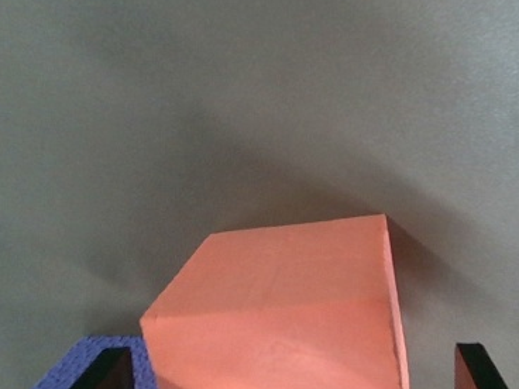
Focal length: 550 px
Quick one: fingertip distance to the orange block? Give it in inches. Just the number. 1.3
